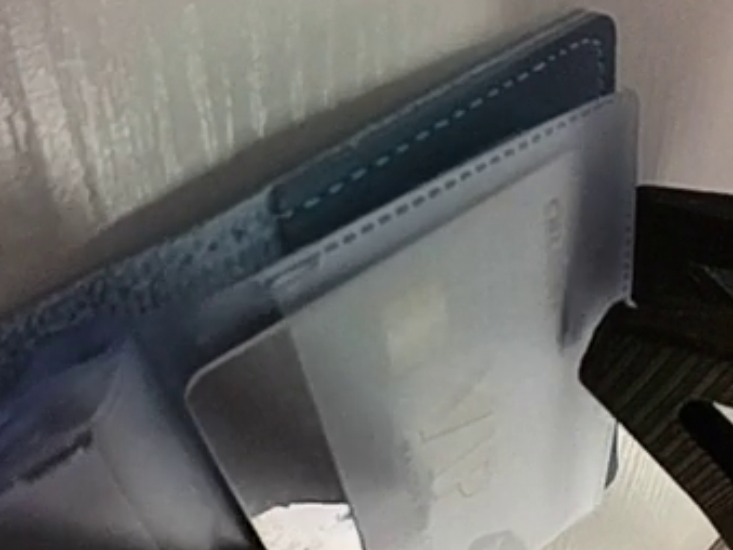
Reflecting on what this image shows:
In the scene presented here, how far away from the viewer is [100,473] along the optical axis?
0.07 m

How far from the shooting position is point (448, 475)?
103 mm

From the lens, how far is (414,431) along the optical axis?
0.09m

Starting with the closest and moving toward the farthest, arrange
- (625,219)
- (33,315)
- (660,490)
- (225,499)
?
1. (33,315)
2. (225,499)
3. (625,219)
4. (660,490)

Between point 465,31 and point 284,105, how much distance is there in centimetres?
2.5

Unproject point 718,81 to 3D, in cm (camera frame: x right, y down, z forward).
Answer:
(6.8, -3.7, 12.8)

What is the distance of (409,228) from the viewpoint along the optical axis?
0.08m

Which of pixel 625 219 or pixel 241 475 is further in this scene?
pixel 625 219

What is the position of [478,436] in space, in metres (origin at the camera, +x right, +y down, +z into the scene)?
(0.016, 0.023, 0.104)

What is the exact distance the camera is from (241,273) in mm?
70

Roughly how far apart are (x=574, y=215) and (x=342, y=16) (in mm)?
45

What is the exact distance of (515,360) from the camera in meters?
0.10

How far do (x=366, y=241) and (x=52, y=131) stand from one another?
0.03 m

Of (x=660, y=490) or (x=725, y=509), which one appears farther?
(x=660, y=490)

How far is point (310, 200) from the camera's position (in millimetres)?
72

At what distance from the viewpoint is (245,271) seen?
0.07 m

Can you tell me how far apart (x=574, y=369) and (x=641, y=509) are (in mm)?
131

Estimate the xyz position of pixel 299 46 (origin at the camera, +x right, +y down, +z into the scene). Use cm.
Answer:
(-0.7, -2.2, 6.9)

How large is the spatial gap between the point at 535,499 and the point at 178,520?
0.231 ft

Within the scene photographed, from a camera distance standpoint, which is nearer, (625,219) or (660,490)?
(625,219)

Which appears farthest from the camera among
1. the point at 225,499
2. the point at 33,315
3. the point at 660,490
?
the point at 660,490

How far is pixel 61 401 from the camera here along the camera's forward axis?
0.06m
